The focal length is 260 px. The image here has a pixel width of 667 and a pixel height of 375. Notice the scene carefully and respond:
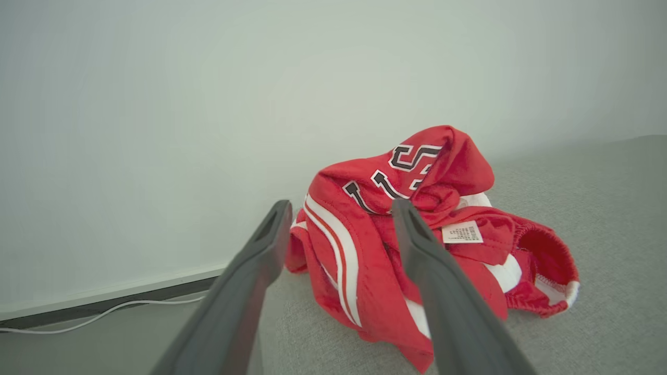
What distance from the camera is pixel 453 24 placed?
14.55 inches

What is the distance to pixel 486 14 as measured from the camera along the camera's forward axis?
369 mm

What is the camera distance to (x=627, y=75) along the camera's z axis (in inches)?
18.96

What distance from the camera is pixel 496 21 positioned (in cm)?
37.6
